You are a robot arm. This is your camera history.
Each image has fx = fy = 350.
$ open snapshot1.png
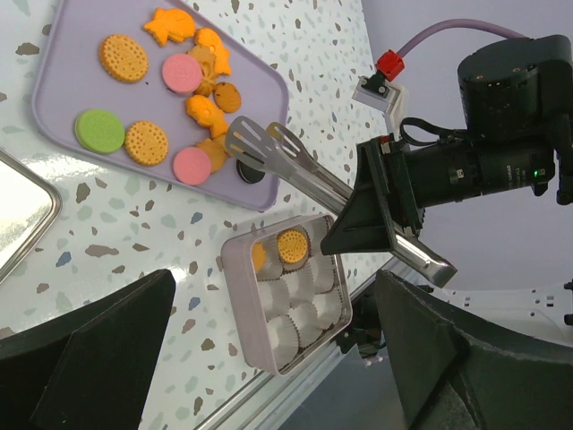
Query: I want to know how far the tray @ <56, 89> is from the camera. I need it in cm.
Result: Close to 32.4 centimeters.
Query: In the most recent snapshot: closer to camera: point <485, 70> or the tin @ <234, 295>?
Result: Point <485, 70> sits closer.
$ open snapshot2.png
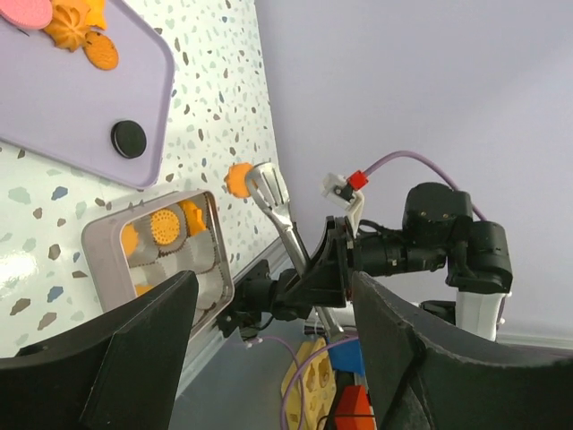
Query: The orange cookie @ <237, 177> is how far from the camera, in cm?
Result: Roughly 39.9 centimeters from the viewpoint.
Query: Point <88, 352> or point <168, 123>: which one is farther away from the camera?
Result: Point <168, 123> lies farther out.
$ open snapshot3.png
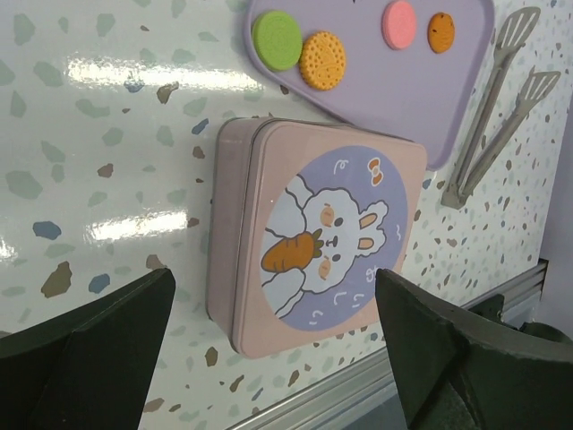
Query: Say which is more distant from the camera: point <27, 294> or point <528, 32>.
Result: It would be point <528, 32>.
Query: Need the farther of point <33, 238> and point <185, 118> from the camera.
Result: Looks like point <185, 118>.
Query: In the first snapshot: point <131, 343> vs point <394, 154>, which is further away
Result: Point <394, 154> is more distant.
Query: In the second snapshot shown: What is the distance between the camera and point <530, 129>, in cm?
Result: 67.4 centimeters, roughly.
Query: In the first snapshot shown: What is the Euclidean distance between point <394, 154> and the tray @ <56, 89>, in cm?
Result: approx 31.8 centimeters
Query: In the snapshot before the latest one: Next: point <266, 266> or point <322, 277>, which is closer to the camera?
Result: Point <322, 277> is closer.
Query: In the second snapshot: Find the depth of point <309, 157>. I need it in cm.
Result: Point <309, 157> sits about 86.9 centimeters away.
